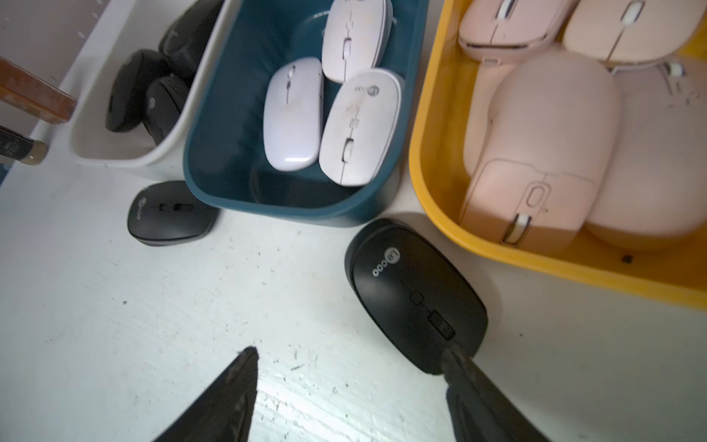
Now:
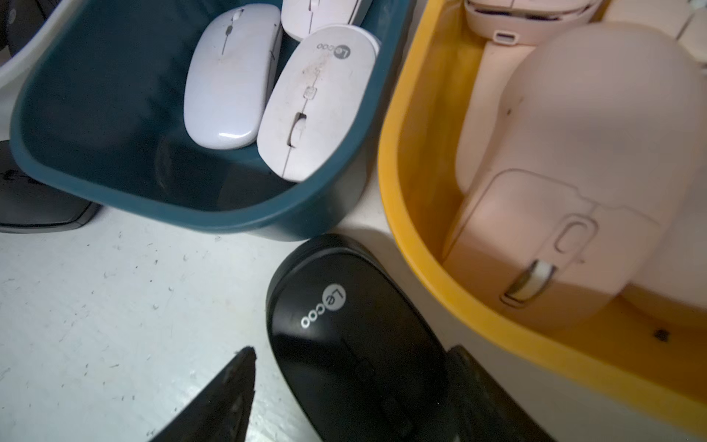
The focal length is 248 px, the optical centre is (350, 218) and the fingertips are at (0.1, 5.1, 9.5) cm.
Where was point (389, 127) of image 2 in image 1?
[414, 140]
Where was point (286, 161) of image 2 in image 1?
[342, 173]
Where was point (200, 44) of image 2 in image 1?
[268, 97]
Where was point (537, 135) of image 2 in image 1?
[509, 135]
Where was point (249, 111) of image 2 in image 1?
[310, 141]
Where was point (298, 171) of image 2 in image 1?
[351, 178]
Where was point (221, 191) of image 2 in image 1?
[299, 199]
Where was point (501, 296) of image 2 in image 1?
[500, 241]
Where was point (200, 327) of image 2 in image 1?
[297, 292]
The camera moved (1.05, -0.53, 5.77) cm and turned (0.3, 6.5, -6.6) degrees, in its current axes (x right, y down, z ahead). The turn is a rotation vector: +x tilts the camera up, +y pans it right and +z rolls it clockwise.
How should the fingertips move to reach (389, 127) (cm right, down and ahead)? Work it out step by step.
In image 1: (414, 140)
Lens distortion: small, but non-square pixels can throw off triangulation
Depth ≈ 7.6 cm
Right of the camera ≈ 1.2 cm
Down from the camera ≈ -2.6 cm
Offset = (right, down, depth) - fingertips = (1.2, -2.6, 7.6) - (0.1, 5.1, 9.5) = (1.1, -7.7, -1.9) cm
Would closing now pinch that exact spot? no
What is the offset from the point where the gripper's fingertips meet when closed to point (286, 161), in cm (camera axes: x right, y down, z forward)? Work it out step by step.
In image 1: (342, 173)
Lens distortion: small
With the camera's turn undone = (342, 173) rotated by (-0.3, -6.5, 6.6) degrees = (319, 172)
Disparity in x = 319 - 286 = 33 px
Pixels from centre = 319 - 350 = -31 px
Depth = (focal length · move right - pixels from centre · move ahead) / disparity = (248 · 1.05 - (-31) · 5.77) / 33 = (260.4 - (-178.87)) / 33 = 439.27 / 33 = 13.3 cm
Right of the camera ≈ -3.5 cm
Down from the camera ≈ -2.8 cm
Offset = (right, down, depth) - fingertips = (-3.5, -2.8, 13.3) - (0.1, 5.1, 9.5) = (-3.6, -7.9, 3.8) cm
Would closing now pinch that exact spot? no
